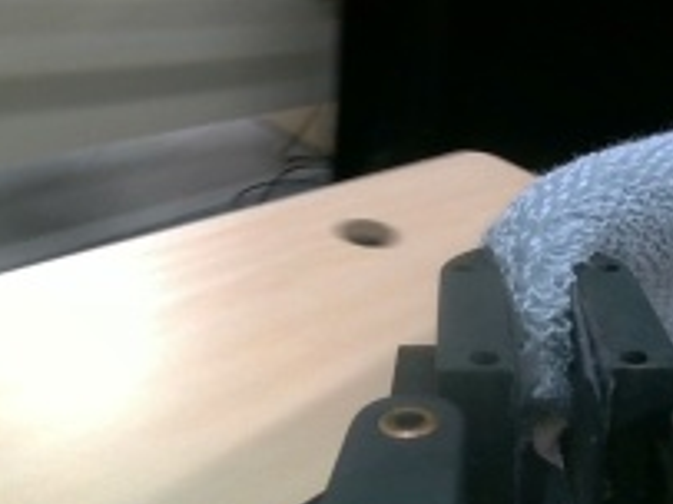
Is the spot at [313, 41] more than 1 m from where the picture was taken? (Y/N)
Y
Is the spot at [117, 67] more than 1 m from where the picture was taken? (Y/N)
Y
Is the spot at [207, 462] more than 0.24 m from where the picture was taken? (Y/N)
Y
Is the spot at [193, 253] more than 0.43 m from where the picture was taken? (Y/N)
Y
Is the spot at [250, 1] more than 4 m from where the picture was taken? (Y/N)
N
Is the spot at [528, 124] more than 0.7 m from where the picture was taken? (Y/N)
Y
